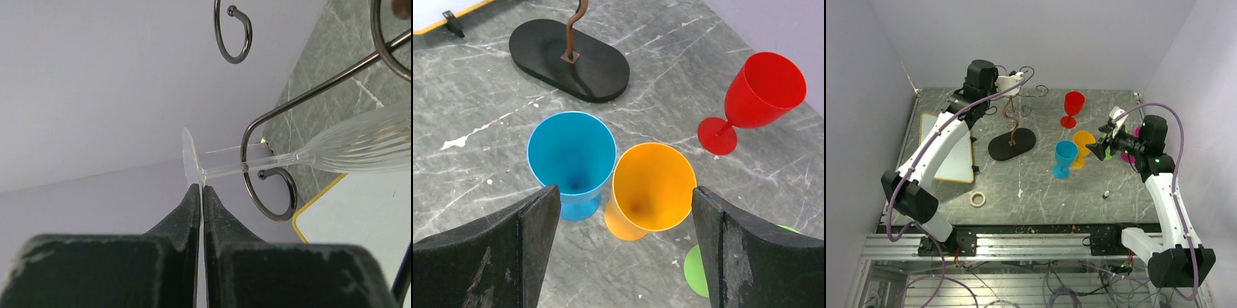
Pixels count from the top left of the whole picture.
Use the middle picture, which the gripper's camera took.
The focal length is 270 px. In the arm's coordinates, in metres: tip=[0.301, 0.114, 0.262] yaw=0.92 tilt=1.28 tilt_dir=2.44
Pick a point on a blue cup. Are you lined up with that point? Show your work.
Blue cup: pixel (571, 152)
Spot straight below the gripper: (605, 237)
Error right in the image ≈ -0.049 m
Error up in the image ≈ 0.084 m
Image right, in the arm's axes = (cos(yaw), sin(yaw)) = (cos(0.92), sin(0.92)) = (0.606, 0.796)
Image up, in the arm's axes = (-sin(yaw), cos(yaw)) = (-0.796, 0.606)
Move = error right · image right + error up · image up = -0.049 · (0.606, 0.796) + 0.084 · (-0.796, 0.606) = (-0.097, 0.012) m
New position = tip + move = (0.301, 0.114) + (-0.097, 0.012) = (0.204, 0.126) m
Length of the move = √((-0.097)² + 0.012²) = 0.098 m
Lined up (within 0.02 m)? 0.098 ≥ 0.02, so no
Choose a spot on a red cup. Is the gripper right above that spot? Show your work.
Red cup: pixel (764, 82)
Spot straight below the gripper: (605, 237)
Error right in the image ≈ 0.204 m
Error up in the image ≈ 0.197 m
Image right, in the arm's axes = (cos(yaw), sin(yaw)) = (cos(0.92), sin(0.92)) = (0.606, 0.796)
Image up, in the arm's axes = (-sin(yaw), cos(yaw)) = (-0.796, 0.606)
Move = error right · image right + error up · image up = 0.204 · (0.606, 0.796) + 0.197 · (-0.796, 0.606) = (-0.033, 0.282) m
New position = tip + move = (0.301, 0.114) + (-0.033, 0.282) = (0.268, 0.396) m
Length of the move = √((-0.033)² + 0.282²) = 0.284 m
Lined up (within 0.02 m)? 0.284 ≥ 0.02, so no
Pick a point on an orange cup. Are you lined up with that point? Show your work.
Orange cup: pixel (653, 186)
Spot straight below the gripper: (605, 237)
Error right in the image ≈ 0.051 m
Error up in the image ≈ 0.052 m
Image right, in the arm's axes = (cos(yaw), sin(yaw)) = (cos(0.92), sin(0.92)) = (0.606, 0.796)
Image up, in the arm's axes = (-sin(yaw), cos(yaw)) = (-0.796, 0.606)
Move = error right · image right + error up · image up = 0.051 · (0.606, 0.796) + 0.052 · (-0.796, 0.606) = (-0.010, 0.072) m
New position = tip + move = (0.301, 0.114) + (-0.010, 0.072) = (0.291, 0.186) m
Length of the move = √((-0.010)² + 0.072²) = 0.073 m
Lined up (within 0.02 m)? 0.073 ≥ 0.02, so no
